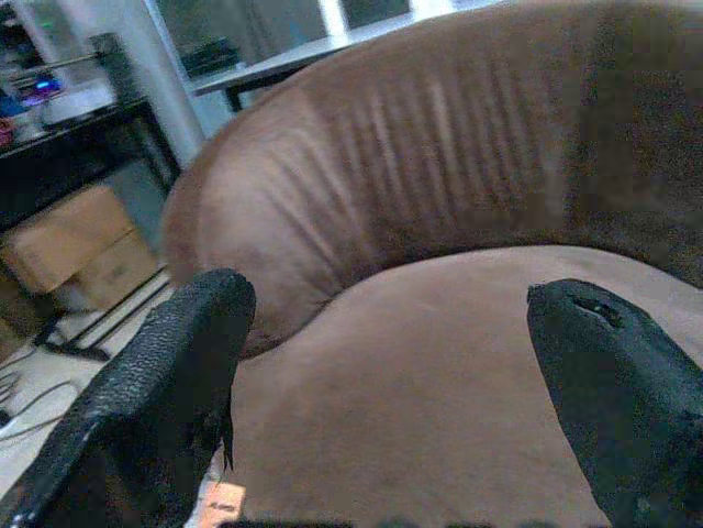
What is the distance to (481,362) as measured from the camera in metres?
0.508

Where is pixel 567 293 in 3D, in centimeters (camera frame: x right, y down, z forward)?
(4.1, 0.6, 8.7)

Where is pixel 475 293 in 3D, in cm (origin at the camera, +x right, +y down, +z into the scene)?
(17.3, 4.3, 64.3)

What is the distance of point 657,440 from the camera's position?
61 millimetres

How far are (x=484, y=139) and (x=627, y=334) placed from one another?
68.9 cm

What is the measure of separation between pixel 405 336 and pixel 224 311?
1.719ft

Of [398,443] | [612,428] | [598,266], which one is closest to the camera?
[612,428]

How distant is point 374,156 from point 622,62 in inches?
14.46

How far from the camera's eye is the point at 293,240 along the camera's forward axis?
69.6cm

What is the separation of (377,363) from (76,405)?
51.1 cm

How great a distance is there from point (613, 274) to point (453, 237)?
0.820 feet

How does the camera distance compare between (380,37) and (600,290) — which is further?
(380,37)

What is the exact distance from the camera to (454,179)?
2.406 ft

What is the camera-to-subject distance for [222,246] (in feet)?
2.024

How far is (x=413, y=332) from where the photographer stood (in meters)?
0.591

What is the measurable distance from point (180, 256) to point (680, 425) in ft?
2.015

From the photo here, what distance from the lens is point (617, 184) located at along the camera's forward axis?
24.32 inches

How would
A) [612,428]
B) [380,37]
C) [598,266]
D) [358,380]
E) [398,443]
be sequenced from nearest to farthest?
[612,428] < [398,443] < [358,380] < [598,266] < [380,37]

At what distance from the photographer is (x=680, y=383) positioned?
62 millimetres

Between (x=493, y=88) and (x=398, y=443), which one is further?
(x=493, y=88)

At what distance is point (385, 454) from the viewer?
1.463 ft

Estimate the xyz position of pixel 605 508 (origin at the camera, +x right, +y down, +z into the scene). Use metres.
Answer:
(0.043, 0.042, 0.076)

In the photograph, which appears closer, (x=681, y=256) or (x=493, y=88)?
(x=681, y=256)
